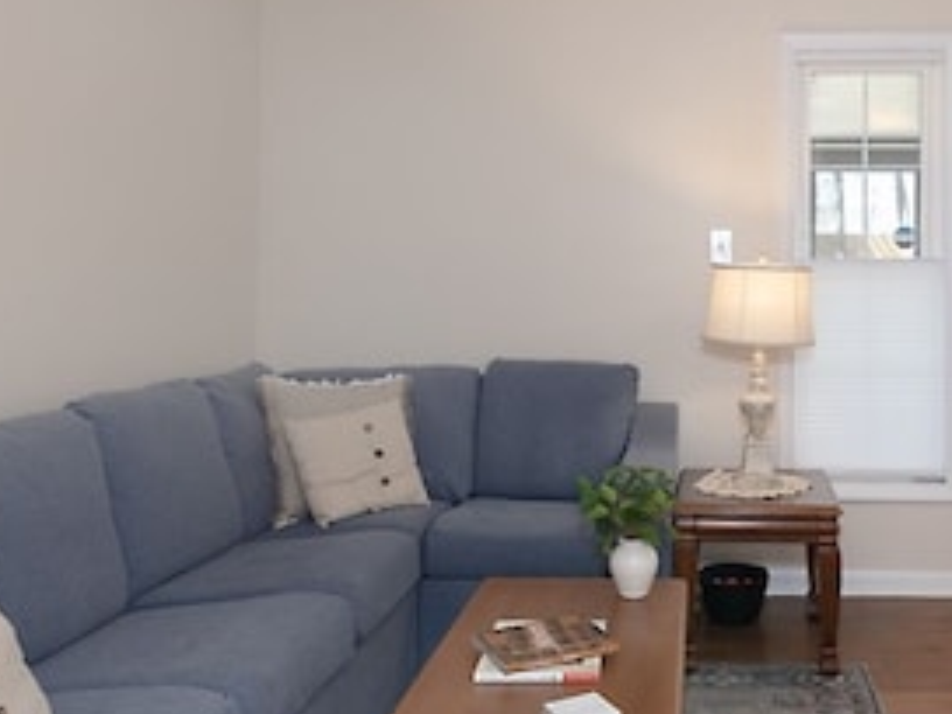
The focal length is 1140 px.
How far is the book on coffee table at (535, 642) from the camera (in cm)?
244.3
